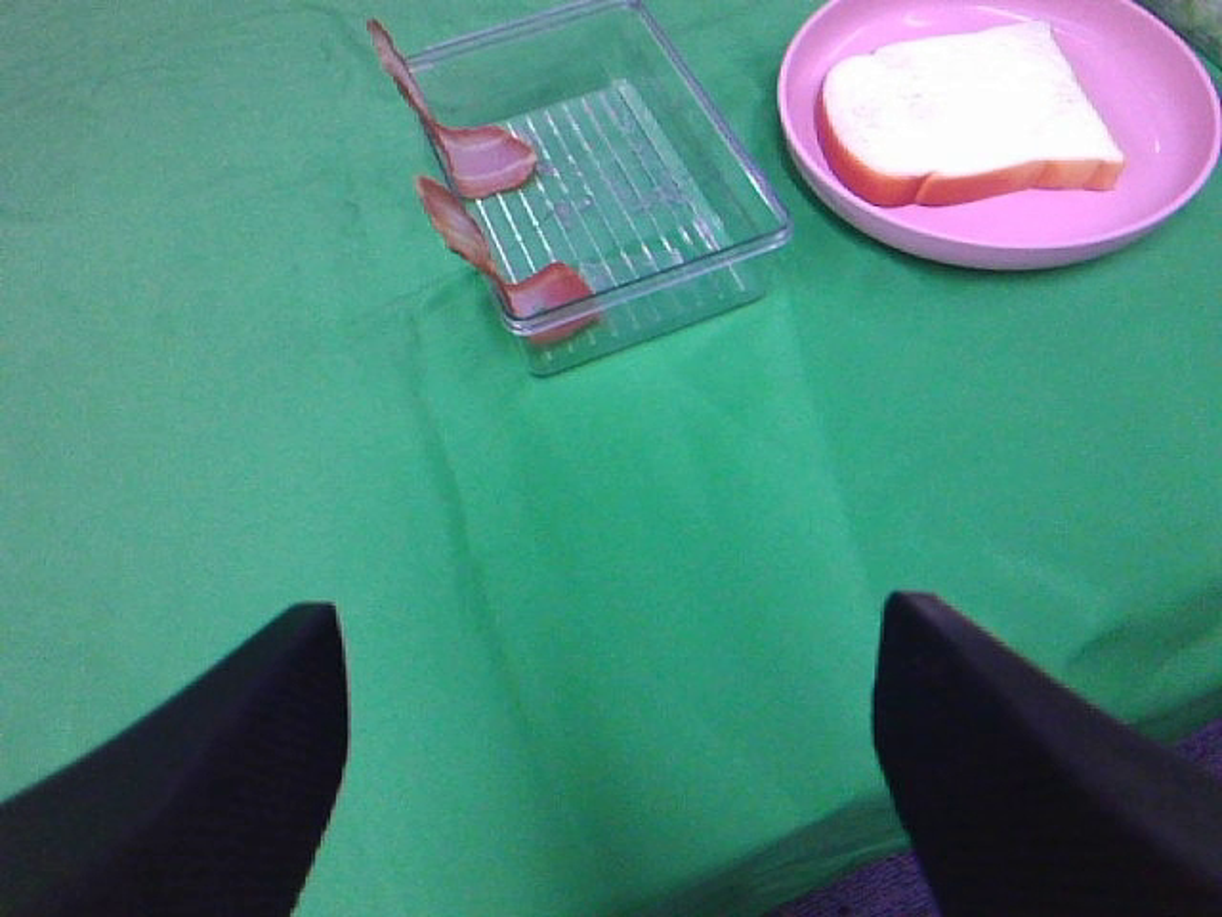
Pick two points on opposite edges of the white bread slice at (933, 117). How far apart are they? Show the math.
True size ≈ 13.1 cm
Opposite edges: (818, 128), (1090, 103)
Size in pixels = √((1090 − 818)² + (128 − 103)²) = 273 px
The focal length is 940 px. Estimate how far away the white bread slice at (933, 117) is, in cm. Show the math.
Distance from the camera = focal length × true size / size in pixels = 940 × 13.1 / 273 = 45.1 cm
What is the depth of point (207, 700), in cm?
9.1
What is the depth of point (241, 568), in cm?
39.1
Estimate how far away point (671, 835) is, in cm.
32.8
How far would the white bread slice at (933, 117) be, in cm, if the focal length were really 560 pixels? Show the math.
Distance from the camera = focal length × true size / size in pixels = 560 × 13.1 / 273 = 26.9 cm
